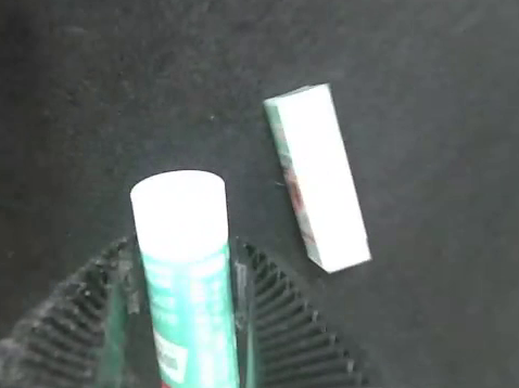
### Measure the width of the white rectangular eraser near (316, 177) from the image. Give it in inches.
0.9

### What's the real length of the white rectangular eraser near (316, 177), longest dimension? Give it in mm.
71

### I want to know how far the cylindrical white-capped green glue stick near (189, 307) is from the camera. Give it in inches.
4.9

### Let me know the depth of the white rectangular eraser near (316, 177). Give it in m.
0.181

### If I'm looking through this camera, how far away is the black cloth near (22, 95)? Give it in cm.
17.0

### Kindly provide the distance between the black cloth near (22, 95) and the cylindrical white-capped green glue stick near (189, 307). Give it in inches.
3.8

